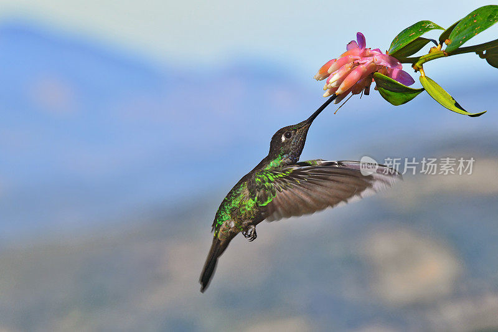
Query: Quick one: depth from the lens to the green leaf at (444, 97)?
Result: Approx. 14.0 inches
